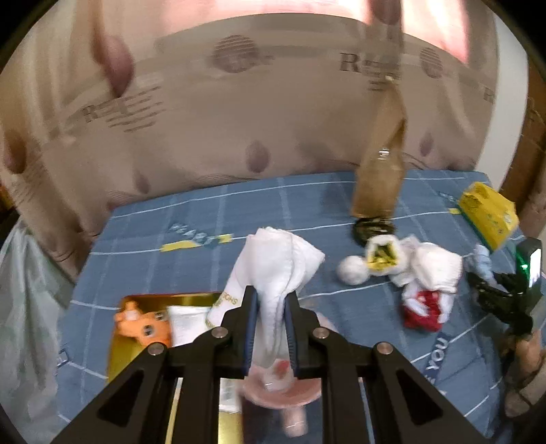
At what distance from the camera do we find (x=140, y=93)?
0.840 ft

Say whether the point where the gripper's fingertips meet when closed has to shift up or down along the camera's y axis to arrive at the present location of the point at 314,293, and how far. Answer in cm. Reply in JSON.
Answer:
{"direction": "down", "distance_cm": 4.4}

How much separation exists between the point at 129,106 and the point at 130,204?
0.277 m

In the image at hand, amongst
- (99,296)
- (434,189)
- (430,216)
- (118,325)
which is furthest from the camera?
(434,189)

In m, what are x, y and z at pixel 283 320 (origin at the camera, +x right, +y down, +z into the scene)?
(0.008, 0.048, 0.111)

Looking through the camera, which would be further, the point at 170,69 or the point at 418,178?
the point at 418,178

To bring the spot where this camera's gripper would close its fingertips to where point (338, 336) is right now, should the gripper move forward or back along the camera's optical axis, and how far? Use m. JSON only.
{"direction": "back", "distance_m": 0.057}

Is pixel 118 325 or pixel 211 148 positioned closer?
pixel 118 325

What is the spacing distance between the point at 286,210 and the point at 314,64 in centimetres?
28.9

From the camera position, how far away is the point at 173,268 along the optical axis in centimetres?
32.5

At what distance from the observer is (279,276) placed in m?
0.119

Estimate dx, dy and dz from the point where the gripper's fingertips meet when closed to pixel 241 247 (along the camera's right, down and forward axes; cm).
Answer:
(-4.5, -1.4, 20.9)

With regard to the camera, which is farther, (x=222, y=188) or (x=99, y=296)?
(x=222, y=188)

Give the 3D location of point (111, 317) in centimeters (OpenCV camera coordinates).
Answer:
(-27.0, 14.0, 26.1)

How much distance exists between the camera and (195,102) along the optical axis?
31.1cm

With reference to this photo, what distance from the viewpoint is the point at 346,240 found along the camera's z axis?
32.8 cm

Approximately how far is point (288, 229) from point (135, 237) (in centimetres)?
32.0

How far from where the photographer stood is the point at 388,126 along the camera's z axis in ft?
0.793

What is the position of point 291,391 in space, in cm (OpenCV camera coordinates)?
(1.9, 13.4, 14.2)

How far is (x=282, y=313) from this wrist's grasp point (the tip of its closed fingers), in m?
0.022

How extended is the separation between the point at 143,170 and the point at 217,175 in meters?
0.179

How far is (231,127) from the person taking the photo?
14.49 inches

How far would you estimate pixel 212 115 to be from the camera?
1.116 ft

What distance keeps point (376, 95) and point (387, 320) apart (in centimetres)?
40.7

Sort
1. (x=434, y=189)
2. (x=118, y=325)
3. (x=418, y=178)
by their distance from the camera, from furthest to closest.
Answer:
(x=418, y=178) > (x=434, y=189) > (x=118, y=325)

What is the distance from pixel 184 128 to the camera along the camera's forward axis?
346 mm

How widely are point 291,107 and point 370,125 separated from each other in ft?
0.577
